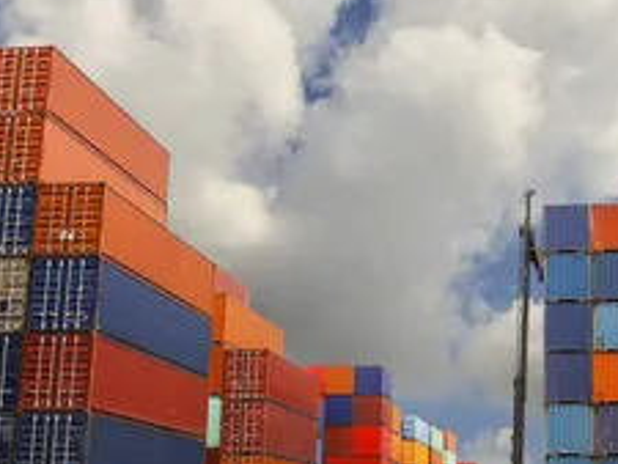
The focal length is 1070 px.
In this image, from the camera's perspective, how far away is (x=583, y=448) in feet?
139

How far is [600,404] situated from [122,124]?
22.1 meters

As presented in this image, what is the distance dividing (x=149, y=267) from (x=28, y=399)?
673 cm

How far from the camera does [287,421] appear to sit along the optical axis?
55.9m

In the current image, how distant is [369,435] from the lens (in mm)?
76810

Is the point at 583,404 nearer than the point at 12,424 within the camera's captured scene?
No

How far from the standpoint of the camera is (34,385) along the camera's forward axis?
3424cm

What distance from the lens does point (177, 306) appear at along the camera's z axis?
41.1m

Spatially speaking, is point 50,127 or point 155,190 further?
point 155,190

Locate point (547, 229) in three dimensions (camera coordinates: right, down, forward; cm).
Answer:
(1029, -12, 4517)

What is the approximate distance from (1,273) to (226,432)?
1976 cm

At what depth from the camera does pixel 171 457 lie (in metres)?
40.2

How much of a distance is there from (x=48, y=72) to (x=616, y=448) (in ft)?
84.0

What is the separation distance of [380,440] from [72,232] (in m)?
46.6

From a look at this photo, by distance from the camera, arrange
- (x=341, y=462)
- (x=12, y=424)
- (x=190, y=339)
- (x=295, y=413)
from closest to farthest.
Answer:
1. (x=12, y=424)
2. (x=190, y=339)
3. (x=295, y=413)
4. (x=341, y=462)

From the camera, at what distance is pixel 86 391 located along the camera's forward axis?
33.8 m

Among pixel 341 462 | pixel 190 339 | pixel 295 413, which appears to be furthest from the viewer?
pixel 341 462

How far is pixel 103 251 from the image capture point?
114 feet

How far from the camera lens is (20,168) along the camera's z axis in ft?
119

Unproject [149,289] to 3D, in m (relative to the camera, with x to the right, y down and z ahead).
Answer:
(-5.38, 2.04, 38.56)

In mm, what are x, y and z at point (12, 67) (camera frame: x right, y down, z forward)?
(-9545, -5387, 37582)

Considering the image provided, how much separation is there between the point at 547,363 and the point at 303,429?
1891cm

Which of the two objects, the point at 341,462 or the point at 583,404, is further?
the point at 341,462
